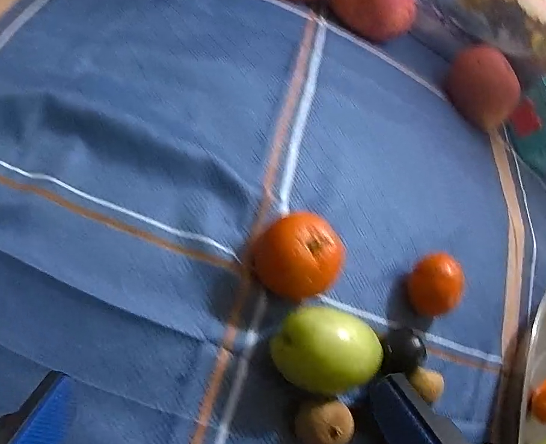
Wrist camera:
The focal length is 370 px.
How far away from the viewer does the green mango at (329, 349) sit?
139 millimeters.
What's the distance from my viewpoint to the brown kiwi at (326, 424)?
Its depth is about 138 millimeters.
distance from camera to the spot at pixel (500, 47)?
The depth is 329 millimeters.
Can you tell how far the dark plum at (404, 352) is from the camera?
I'd estimate 168 millimeters.
So how far away from us is the spot at pixel (356, 269) in this picture?
197 millimeters or so.
How far away from the viewer does the spot at pixel (328, 121) sit?
I'd say 230 millimeters.
